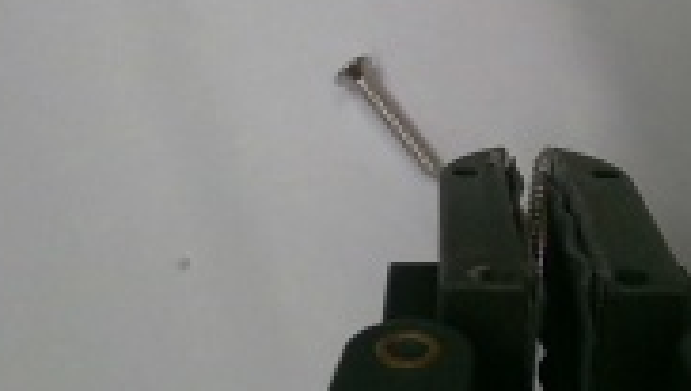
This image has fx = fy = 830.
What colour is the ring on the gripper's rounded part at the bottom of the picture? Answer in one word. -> Gold
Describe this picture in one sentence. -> A dark gripper reaches over a plain pale surface where a silver metal screw is lying.
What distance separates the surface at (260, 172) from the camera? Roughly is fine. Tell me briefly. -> Depth: 14 centimetres.
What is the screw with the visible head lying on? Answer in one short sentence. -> It is lying on a plain pale surface.
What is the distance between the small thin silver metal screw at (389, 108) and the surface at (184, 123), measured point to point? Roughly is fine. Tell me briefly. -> Looks like 3 centimetres.
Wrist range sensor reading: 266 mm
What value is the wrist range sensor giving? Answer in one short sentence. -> The wrist range sensor reads 266 mm.
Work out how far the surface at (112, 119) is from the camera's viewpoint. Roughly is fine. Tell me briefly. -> About 15 centimetres from the camera.
